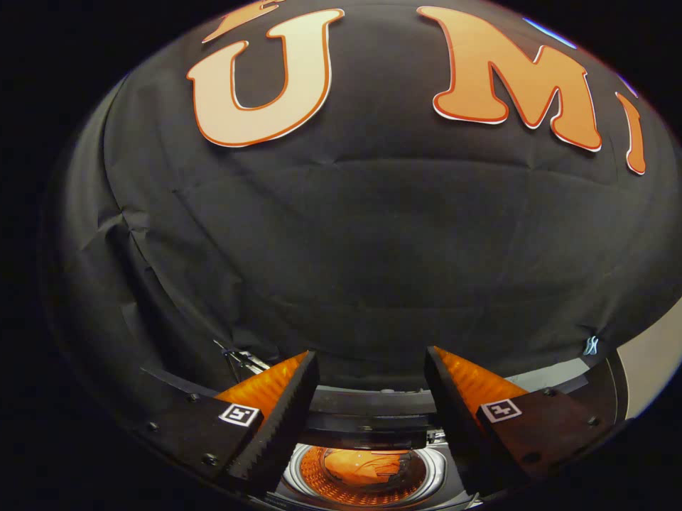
**Question:** Checking: how far is the black cloth wall seen at 366,256 from my camera right now (meters)? Just the number.
**Answer:** 0.405

**Question:** At what distance from the camera does the surface at 203,207 appear (meters)? Just the number.
**Answer:** 0.414

**Question:** Please compare the surface at 432,113 and the surface at 271,189 and say which is nearer to the camera.
**Answer:** surface at 432,113

**Question:** what depth is the surface at 361,174 at
Answer in meters. Just the number.
**Answer:** 0.317

